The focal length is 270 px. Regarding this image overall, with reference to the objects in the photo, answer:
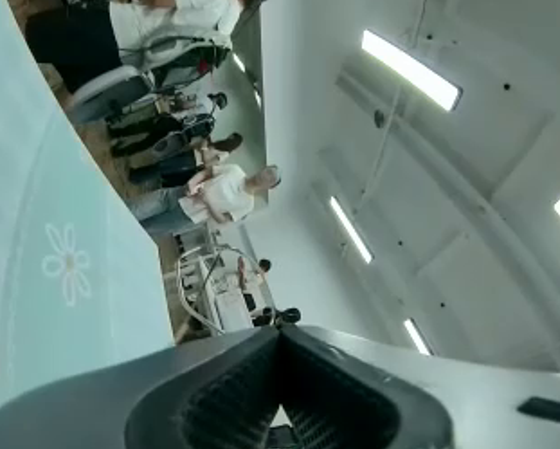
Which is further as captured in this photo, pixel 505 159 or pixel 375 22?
pixel 375 22

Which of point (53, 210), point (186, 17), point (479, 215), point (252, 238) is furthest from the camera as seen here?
point (252, 238)

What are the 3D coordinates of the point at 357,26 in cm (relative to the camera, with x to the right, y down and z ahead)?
(110.5, -273.2, 314.0)

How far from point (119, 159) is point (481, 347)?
494.9 centimetres

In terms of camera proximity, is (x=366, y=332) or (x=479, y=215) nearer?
(x=479, y=215)

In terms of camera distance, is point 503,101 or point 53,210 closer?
point 53,210

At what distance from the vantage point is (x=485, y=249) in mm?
2617

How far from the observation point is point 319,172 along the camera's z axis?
5364 mm

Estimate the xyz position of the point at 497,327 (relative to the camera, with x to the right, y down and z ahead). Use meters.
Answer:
(2.508, 1.242, 2.625)

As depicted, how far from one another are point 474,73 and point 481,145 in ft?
2.41

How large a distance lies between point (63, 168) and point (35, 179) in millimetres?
106

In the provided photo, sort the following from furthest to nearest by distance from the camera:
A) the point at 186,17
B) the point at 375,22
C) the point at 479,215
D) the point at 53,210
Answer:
the point at 375,22
the point at 479,215
the point at 186,17
the point at 53,210

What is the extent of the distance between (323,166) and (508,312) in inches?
150.30

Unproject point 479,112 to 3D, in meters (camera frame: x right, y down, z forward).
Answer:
(2.027, -1.077, 2.251)

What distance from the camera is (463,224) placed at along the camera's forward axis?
259.5 centimetres

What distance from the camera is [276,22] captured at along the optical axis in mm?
2844

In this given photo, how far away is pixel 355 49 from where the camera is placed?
340.4cm

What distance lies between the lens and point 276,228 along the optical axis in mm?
5079

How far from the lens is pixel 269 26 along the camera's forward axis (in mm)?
2861

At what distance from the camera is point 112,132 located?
8.880ft

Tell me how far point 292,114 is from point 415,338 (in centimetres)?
359.2

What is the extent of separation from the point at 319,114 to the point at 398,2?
2081 millimetres

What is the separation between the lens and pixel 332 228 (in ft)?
16.68
